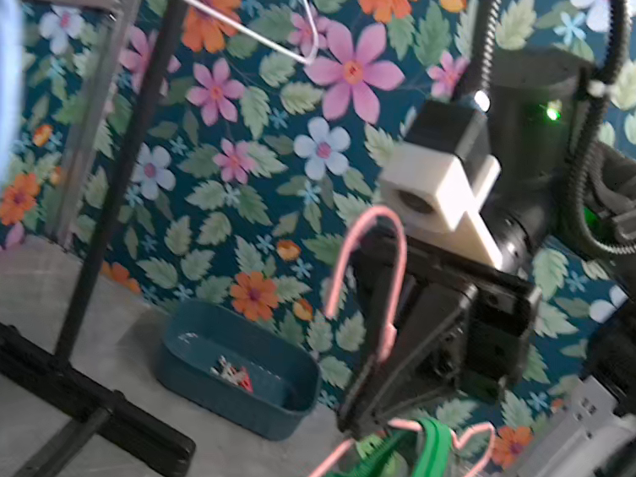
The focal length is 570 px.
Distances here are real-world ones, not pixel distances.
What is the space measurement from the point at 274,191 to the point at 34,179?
39.0cm

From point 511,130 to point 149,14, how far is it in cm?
75.2

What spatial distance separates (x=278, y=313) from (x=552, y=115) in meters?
0.76

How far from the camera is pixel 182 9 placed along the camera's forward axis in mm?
558

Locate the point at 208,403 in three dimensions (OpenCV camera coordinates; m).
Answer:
(-0.158, 0.221, 0.795)

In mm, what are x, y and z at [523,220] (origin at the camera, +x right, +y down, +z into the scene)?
(121, -9, 340)

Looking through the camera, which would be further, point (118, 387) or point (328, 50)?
point (328, 50)

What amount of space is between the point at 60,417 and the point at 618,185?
0.64 meters

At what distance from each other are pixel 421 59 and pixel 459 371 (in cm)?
63.8

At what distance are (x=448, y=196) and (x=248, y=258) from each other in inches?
31.18

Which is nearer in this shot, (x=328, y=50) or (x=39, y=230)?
(x=328, y=50)

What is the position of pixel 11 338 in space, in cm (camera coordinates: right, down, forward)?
(-38.8, 11.9, 70.3)

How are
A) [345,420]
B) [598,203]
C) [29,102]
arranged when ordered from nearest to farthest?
1. [345,420]
2. [598,203]
3. [29,102]

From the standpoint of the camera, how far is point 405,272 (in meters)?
0.30

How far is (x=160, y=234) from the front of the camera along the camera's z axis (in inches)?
41.27

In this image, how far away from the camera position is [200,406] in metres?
0.80

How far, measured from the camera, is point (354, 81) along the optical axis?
88.8 cm

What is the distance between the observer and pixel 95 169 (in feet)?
3.27

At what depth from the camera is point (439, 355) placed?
0.30 metres

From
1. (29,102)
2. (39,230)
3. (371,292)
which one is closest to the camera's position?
(371,292)

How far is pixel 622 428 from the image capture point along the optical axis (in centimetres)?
54.1

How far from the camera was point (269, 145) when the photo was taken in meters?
0.95

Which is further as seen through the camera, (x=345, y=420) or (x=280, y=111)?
(x=280, y=111)
